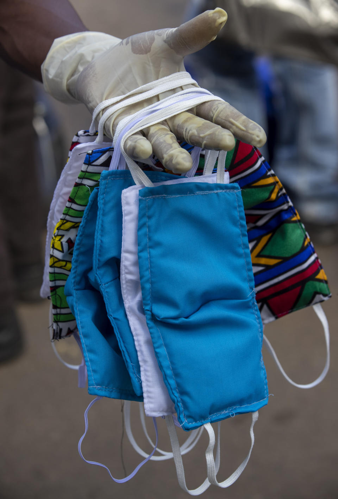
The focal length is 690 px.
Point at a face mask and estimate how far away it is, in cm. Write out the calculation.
Pixel: (177, 311)
Edges: (172, 176), (189, 491)
Size in the image = √((189 − 172)² + (491 − 176)²) = 315 px
Actual size ≈ 25.9 cm
Depth = focal length × actual size ÷ size in the image = 690 × 25.9 ÷ 315 = 56.7 cm
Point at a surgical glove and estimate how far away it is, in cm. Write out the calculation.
Pixel: (143, 67)
Edges: (51, 45), (265, 139)
Size in the image = √((265 − 51)² + (139 − 45)²) = 234 px
Actual size ≈ 20.1 cm
Depth = focal length × actual size ÷ size in the image = 690 × 20.1 ÷ 234 = 59.3 cm
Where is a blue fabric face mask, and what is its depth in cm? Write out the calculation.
Pixel: (174, 300)
Edges: (123, 123), (225, 486)
Size in the image = √((225 − 123)² + (486 − 123)²) = 377 px
Actual size ≈ 31.7 cm
Depth = focal length × actual size ÷ size in the image = 690 × 31.7 ÷ 377 = 58.0 cm
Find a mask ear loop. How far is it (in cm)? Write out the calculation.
Pixel: (147, 121)
Edges: (110, 168), (198, 87)
Size in the image = √((198 − 110)² + (168 − 87)²) = 120 px
Actual size ≈ 9.9 cm
Depth = focal length × actual size ÷ size in the image = 690 × 9.9 ÷ 120 = 56.9 cm
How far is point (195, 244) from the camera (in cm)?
58.0
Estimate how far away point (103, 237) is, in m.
0.582
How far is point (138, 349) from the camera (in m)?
0.581
